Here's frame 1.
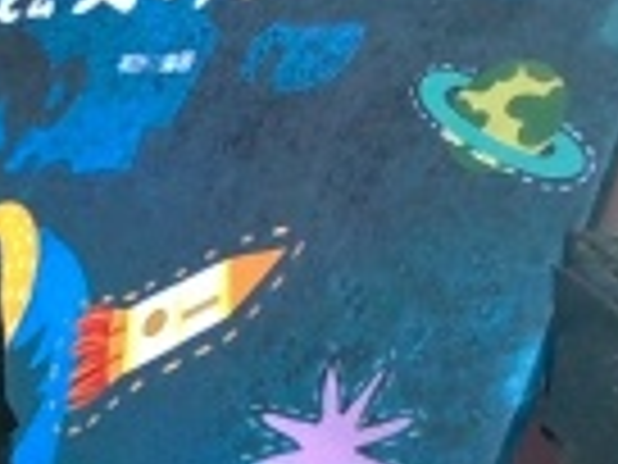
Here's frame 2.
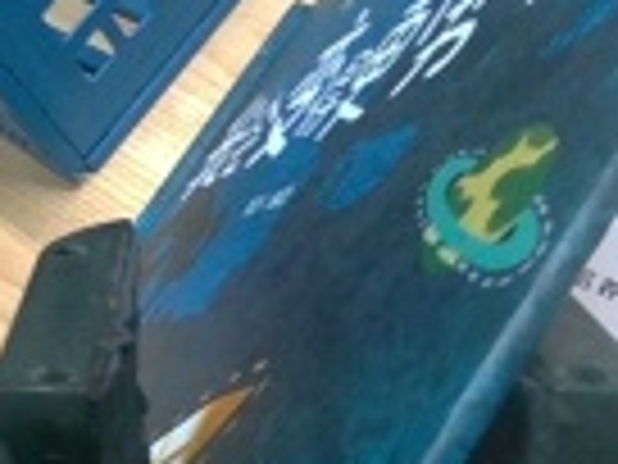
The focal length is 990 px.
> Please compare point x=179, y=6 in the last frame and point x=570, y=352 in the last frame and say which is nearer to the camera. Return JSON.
{"estimate": "point x=570, y=352 in the last frame"}
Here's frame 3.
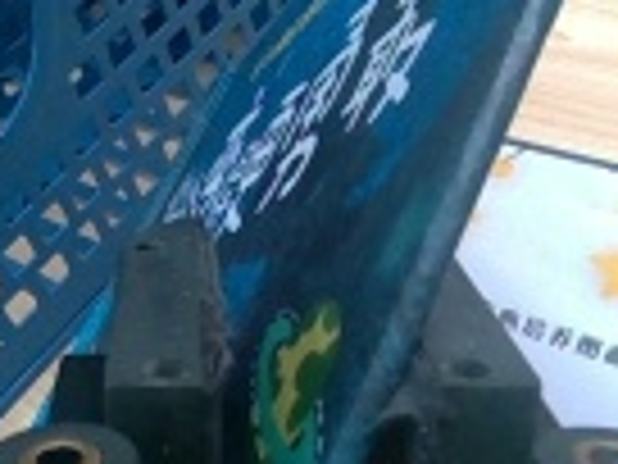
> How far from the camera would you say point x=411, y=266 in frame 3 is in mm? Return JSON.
{"estimate_mm": 79}
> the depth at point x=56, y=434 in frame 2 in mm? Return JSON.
{"estimate_mm": 72}
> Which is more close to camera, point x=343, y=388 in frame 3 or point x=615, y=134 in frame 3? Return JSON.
{"estimate": "point x=343, y=388 in frame 3"}
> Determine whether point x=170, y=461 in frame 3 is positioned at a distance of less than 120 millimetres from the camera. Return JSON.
{"estimate": true}
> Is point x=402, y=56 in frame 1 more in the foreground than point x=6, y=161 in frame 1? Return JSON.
{"estimate": true}
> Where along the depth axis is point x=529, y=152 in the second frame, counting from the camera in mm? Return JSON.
{"estimate_mm": 93}
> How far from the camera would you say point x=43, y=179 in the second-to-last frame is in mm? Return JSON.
{"estimate_mm": 310}
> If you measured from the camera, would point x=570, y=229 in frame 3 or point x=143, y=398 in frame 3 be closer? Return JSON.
{"estimate": "point x=143, y=398 in frame 3"}
